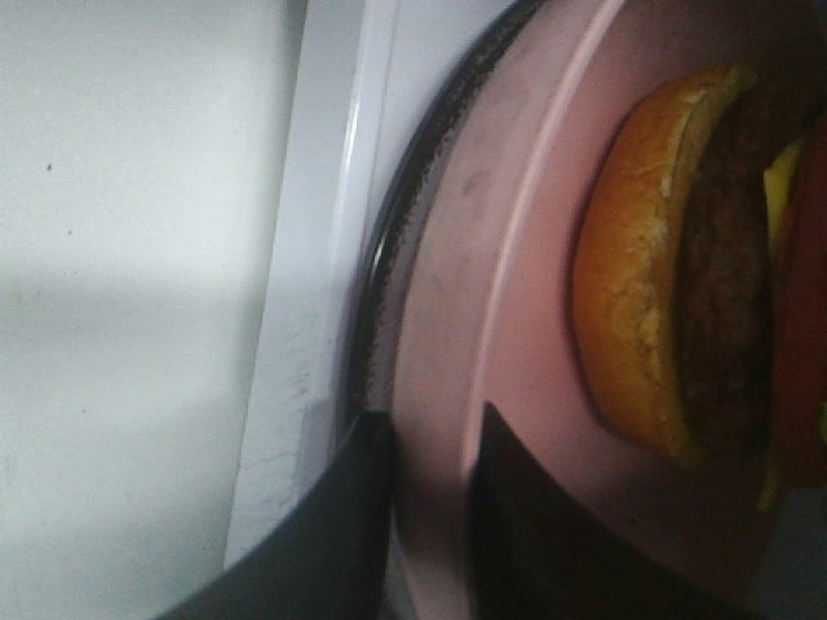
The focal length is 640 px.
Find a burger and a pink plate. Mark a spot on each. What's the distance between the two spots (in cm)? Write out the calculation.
Burger: at (699, 277), depth ≈ 14.7 cm
Pink plate: at (486, 335), depth ≈ 9.5 cm
Offset in the image plane ≈ 5.5 cm
Depth offset = 14.7 - 9.5 = 5.2 cm
Straight-line distance = √(offset in the image plane² + depth offset²) = √(5.5² + 5.2²) = 7.6 cm
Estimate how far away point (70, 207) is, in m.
0.15
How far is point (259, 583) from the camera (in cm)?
6.4
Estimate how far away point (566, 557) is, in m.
0.07
